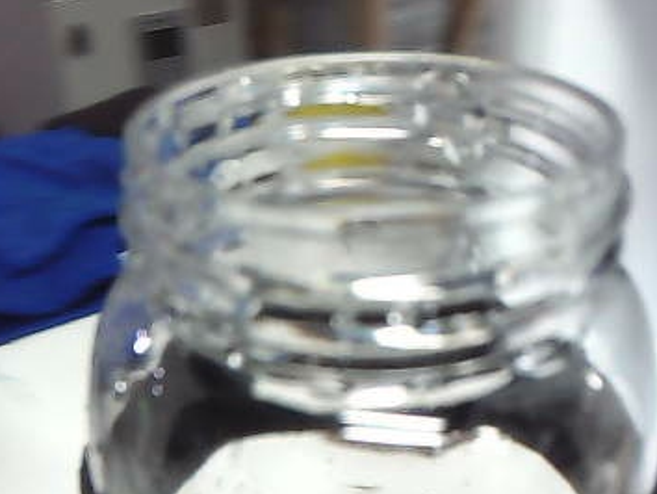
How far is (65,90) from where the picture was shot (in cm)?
160.9

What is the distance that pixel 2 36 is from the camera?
1.704 m

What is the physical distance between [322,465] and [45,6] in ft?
5.310

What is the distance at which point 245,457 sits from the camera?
0.077 metres

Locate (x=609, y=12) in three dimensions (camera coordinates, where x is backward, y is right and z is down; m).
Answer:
(-0.252, 0.082, -0.068)

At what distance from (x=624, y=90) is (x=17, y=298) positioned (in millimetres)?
275

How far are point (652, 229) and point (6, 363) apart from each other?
266 millimetres

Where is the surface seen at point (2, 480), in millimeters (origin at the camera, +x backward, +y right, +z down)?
(-297, -115, 82)

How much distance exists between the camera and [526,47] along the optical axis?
0.260m

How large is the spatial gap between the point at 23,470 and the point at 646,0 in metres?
0.256

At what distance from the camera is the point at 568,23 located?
254 mm

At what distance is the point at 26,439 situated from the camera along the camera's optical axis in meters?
0.317

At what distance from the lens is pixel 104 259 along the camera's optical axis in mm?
423

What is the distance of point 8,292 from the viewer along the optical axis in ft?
1.296

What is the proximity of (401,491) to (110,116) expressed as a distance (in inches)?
23.68

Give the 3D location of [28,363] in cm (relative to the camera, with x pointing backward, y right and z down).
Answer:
(-36.3, -12.8, 5.0)

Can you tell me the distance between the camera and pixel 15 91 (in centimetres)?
174.2

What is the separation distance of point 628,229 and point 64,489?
21.6cm
